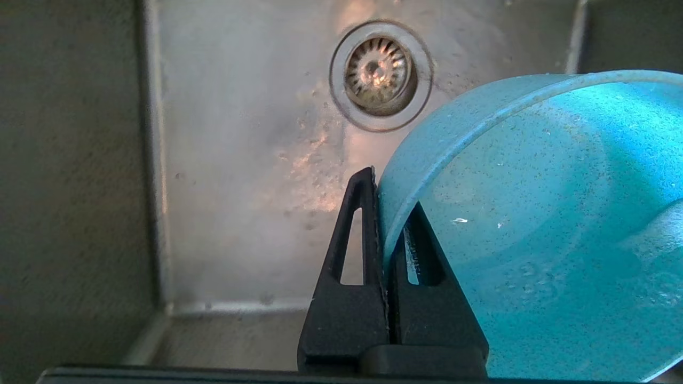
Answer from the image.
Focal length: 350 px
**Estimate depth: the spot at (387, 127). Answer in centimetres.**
It's about 39.9 centimetres away.

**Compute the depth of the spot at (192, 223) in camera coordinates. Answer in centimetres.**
Close to 37.7 centimetres.

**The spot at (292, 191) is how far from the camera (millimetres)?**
392 millimetres from the camera.

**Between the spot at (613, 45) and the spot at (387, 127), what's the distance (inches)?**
About 10.0 inches, straight-line.

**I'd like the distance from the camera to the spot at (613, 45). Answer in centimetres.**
Around 37.1 centimetres.

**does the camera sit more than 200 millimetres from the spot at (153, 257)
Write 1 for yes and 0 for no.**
1

